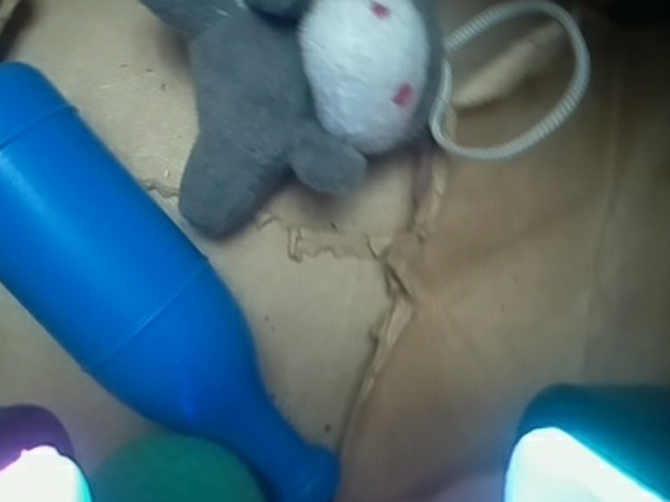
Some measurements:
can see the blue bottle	yes
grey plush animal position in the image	(272, 76)
